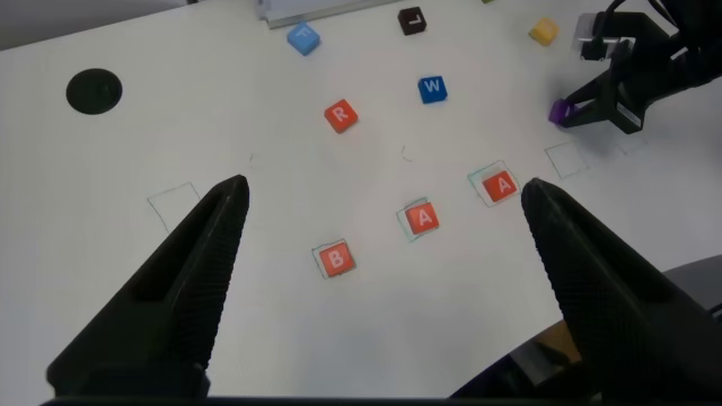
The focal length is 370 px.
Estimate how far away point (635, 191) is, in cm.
50.1
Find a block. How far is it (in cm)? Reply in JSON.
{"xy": [305, 38], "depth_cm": 45.8}
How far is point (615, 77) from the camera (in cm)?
40.4
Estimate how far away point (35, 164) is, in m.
0.393
